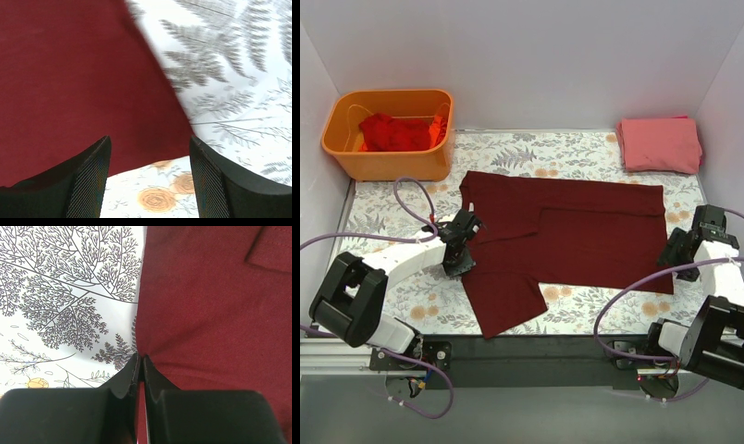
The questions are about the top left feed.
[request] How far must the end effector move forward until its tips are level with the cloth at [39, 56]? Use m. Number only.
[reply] 0.054
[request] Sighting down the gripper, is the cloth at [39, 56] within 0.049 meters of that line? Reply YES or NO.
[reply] NO
